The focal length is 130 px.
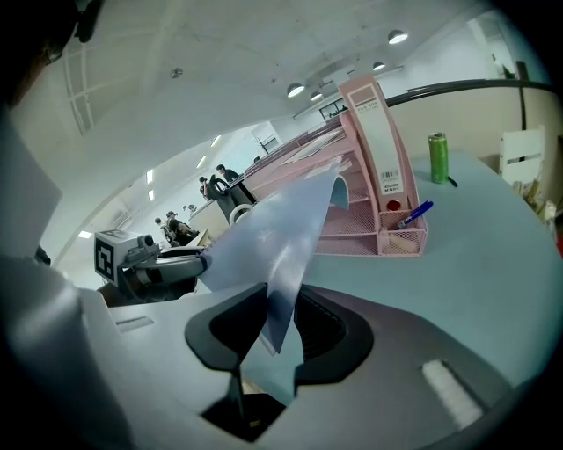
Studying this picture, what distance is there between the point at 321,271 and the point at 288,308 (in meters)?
0.249

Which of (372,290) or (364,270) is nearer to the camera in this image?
(372,290)

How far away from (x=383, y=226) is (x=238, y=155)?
547.0cm

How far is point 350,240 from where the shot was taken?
1.086ft

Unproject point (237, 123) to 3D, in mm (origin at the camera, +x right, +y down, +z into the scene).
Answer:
(-1216, -2549, 2963)

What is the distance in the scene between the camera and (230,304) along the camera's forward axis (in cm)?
6.4

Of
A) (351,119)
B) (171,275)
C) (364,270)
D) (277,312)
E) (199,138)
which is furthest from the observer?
(199,138)

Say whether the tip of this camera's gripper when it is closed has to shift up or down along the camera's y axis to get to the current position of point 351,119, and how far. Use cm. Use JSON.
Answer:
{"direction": "up", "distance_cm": 21.7}

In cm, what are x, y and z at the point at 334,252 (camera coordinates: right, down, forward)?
(13.8, 8.9, 33.5)

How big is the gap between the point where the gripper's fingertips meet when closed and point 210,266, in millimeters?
94

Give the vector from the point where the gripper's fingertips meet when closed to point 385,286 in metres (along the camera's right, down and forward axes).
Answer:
(0.203, 0.076, 0.092)

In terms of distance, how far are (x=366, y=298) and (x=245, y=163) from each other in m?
5.270

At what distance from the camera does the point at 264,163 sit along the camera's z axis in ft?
2.651

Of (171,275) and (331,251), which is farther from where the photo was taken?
(331,251)

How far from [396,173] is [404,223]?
4.02 inches

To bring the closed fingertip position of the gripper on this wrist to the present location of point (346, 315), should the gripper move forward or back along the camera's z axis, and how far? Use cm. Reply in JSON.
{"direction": "back", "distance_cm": 5.1}

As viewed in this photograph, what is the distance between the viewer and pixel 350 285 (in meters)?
0.246

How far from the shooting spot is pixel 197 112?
80.03 inches

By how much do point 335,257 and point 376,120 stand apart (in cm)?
30.4

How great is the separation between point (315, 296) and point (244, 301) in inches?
1.78

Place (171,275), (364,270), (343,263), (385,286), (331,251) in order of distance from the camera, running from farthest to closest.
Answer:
1. (331,251)
2. (343,263)
3. (364,270)
4. (385,286)
5. (171,275)

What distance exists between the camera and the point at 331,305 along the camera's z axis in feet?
0.219

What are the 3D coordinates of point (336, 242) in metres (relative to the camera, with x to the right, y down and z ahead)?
(0.152, 0.065, 0.358)

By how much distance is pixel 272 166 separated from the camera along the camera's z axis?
77.5 centimetres

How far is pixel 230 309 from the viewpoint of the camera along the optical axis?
61mm

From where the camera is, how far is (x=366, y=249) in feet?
0.928

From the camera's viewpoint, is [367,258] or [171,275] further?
[367,258]
